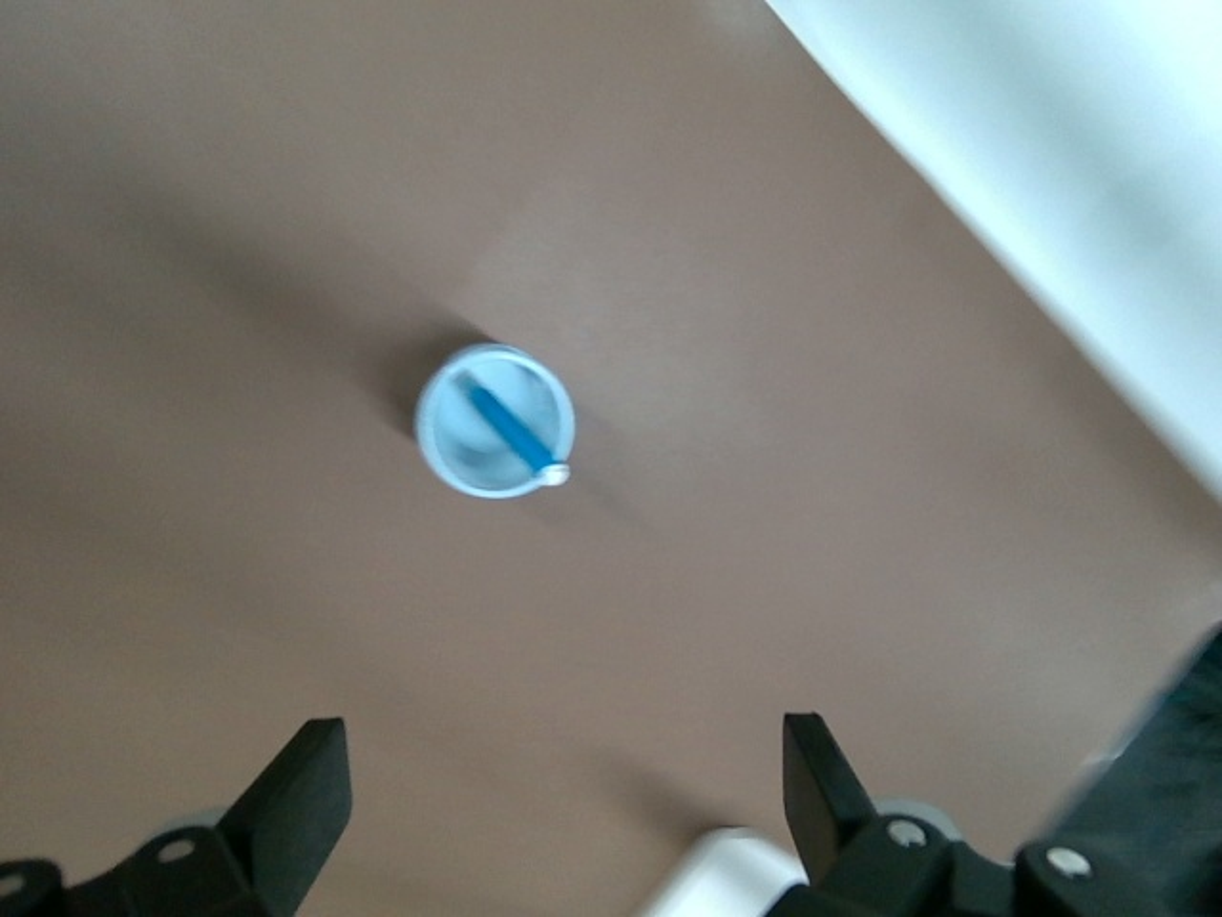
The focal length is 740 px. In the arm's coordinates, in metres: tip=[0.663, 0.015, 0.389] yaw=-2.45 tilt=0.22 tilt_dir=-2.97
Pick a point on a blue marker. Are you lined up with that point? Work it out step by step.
Blue marker: at (554, 472)
Spot straight below the gripper: (495, 431)
Offset right in the picture ≈ 0.029 m
Offset up in the picture ≈ -0.009 m
Picture right, in the arm's axes = (cos(yaw), sin(yaw)) = (cos(-2.45), sin(-2.45)) = (-0.770, -0.638)
Picture up, in the arm's axes = (-sin(yaw), cos(yaw)) = (0.638, -0.770)
Move = offset right × picture right + offset up × picture up = 0.029 × (-0.770, -0.638) + (-0.009) × (0.638, -0.770) = (-0.028, -0.012) m
Goal = tip + move = (0.663, 0.015) + (-0.028, -0.012) = (0.635, 0.003) m
Distance to move = √((-0.028)² + (-0.012)²) = 0.030 m
Lined up (within 0.02 m)? 0.030 ≥ 0.02, so no
